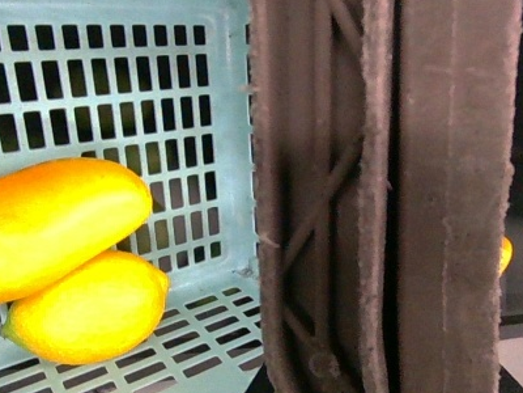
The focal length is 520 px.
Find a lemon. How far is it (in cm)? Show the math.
Pixel: (93, 308)
Endpoints: (67, 275), (114, 358)
Span in pixels = sqrt((114 - 67)**2 + (358 - 275)**2) = 95 px
Real span ~ 5.2 cm
Distance from the camera = focal length * real span / span in pixels = 520 * 5.2 / 95 = 28.5 cm
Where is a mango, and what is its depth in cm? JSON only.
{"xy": [20, 232], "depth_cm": 24.1}
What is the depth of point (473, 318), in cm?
6.8
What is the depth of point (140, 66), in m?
0.32
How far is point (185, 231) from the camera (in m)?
0.35
